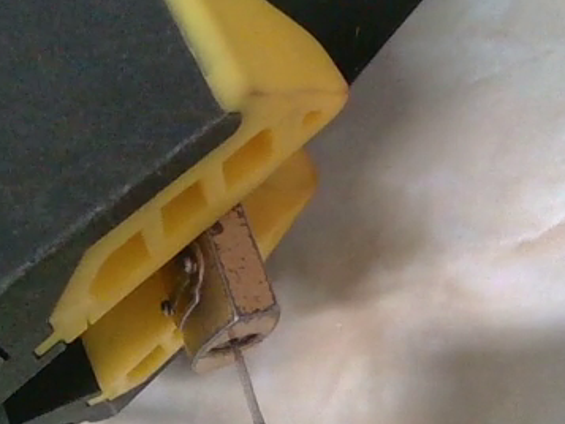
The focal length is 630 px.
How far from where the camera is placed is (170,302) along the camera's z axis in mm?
112

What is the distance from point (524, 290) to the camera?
10.7cm

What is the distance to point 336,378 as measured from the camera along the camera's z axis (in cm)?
13.1

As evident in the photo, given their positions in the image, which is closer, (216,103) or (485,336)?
(216,103)

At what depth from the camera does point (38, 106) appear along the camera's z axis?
0.073 metres

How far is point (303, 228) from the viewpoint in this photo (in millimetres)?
157

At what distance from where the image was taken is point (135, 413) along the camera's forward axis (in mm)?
186

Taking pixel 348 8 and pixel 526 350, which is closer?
pixel 526 350

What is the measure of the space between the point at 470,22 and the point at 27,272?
0.367 feet

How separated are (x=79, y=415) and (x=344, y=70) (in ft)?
0.333

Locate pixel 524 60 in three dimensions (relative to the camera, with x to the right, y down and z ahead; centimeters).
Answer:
(4.8, -3.0, 12.5)

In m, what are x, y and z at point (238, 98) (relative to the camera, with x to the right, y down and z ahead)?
(-0.005, -0.014, 0.077)

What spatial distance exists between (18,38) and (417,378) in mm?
88

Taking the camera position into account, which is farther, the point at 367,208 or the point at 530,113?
the point at 367,208

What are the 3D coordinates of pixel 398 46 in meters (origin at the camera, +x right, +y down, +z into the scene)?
(0.028, -0.040, 0.155)

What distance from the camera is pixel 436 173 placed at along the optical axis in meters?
0.132

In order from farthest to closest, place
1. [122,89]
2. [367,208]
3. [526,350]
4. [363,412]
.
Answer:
[367,208]
[363,412]
[526,350]
[122,89]

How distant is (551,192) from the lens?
0.110 m

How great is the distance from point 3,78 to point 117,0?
0.70 inches

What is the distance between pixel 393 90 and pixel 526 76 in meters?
0.035

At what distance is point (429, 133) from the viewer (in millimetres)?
137

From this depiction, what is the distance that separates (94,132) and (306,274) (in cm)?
8.7

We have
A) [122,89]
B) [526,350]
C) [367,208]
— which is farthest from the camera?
[367,208]
